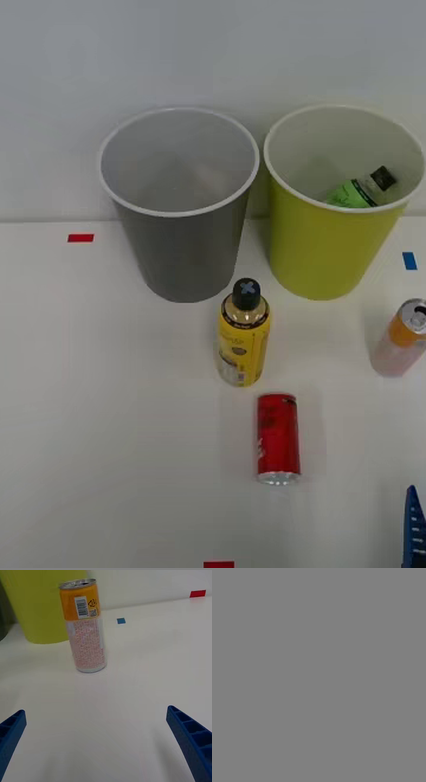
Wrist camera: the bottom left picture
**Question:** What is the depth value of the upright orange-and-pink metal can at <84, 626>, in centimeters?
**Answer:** 28.0

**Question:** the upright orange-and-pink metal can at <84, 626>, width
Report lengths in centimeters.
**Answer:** 5.1

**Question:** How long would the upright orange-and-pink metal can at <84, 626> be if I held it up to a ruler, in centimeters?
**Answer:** 13.9

